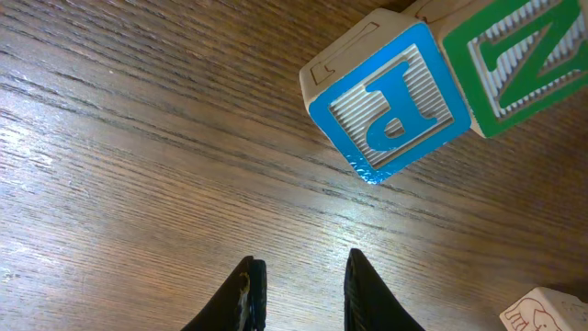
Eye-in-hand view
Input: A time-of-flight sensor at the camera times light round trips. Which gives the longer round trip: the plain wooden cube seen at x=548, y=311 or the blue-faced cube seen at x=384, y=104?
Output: The plain wooden cube.
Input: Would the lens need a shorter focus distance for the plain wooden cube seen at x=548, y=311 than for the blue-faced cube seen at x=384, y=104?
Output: No.
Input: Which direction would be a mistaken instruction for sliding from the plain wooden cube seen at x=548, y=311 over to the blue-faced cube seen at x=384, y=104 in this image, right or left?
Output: Right.
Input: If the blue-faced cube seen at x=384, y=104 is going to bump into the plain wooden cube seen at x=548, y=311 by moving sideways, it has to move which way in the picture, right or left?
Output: Right.
